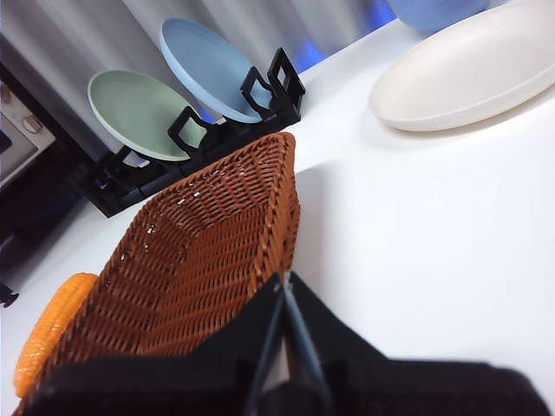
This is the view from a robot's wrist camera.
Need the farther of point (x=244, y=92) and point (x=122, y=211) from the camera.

Point (x=122, y=211).

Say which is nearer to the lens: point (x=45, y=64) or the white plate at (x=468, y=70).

It's the white plate at (x=468, y=70).

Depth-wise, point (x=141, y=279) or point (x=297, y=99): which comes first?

The nearer one is point (x=141, y=279).

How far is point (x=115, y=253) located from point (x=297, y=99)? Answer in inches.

Just about 15.1 in.

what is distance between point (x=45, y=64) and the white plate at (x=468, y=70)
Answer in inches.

Around 31.4 in, point to point.

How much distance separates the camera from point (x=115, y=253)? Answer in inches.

I'd estimate 14.9 in.

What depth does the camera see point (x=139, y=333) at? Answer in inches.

13.6 in from the camera.

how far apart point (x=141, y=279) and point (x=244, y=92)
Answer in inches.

13.0 in or so.

